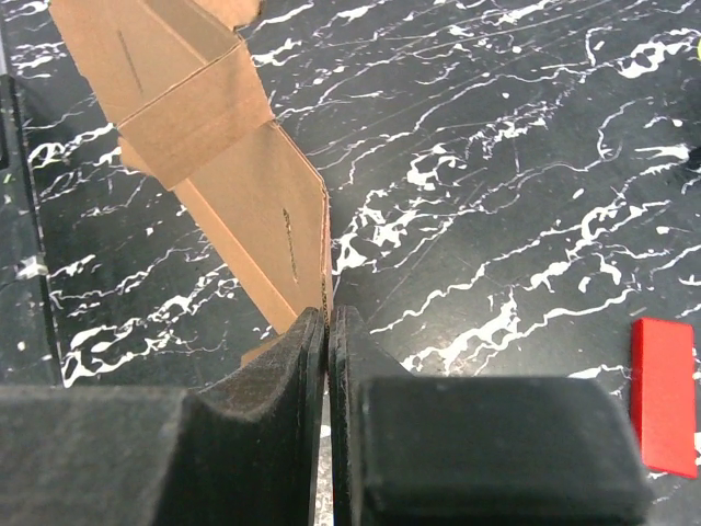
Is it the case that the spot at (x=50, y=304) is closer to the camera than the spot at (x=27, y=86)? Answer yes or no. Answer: Yes.
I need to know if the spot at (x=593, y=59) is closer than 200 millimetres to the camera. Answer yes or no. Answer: No.
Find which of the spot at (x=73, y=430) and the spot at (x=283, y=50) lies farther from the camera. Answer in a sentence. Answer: The spot at (x=283, y=50) is more distant.
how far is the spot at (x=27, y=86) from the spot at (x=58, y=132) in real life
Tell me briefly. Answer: Around 83 millimetres.
